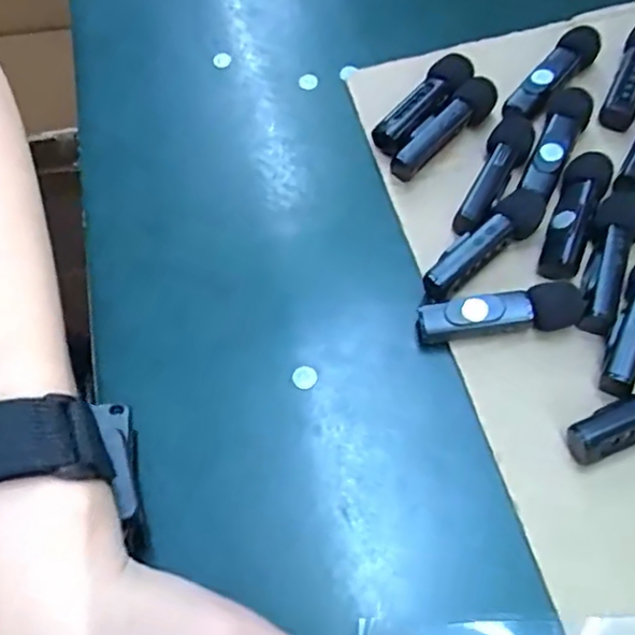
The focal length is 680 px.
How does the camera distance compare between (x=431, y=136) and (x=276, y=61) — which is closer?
(x=431, y=136)

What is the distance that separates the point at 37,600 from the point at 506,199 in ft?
0.787

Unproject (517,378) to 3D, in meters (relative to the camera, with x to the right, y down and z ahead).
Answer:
(0.082, 0.025, 0.279)

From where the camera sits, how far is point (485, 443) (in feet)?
0.884

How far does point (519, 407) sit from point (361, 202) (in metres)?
0.120

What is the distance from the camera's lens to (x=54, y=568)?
0.584 ft

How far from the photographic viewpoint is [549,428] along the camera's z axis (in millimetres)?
269

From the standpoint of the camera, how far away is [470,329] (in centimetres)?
27.9

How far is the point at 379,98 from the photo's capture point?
369mm

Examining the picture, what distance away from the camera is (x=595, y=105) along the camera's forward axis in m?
0.334

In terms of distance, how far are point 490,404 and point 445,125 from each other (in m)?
0.135

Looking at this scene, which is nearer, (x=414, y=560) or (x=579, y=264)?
(x=414, y=560)

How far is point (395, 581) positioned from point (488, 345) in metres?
0.102

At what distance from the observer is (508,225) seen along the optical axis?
11.61 inches

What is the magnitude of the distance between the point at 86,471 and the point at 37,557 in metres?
0.025

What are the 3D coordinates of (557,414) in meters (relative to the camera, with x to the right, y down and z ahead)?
(0.095, 0.038, 0.271)

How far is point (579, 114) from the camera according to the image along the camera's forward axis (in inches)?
12.70

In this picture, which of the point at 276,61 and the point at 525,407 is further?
the point at 276,61

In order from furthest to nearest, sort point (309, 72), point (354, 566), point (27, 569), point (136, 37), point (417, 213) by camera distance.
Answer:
1. point (136, 37)
2. point (309, 72)
3. point (417, 213)
4. point (354, 566)
5. point (27, 569)

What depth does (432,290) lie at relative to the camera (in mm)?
289

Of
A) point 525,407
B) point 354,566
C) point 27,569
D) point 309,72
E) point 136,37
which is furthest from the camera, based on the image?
point 136,37

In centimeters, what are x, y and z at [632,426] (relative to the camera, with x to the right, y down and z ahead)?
(11.6, 4.0, 25.3)
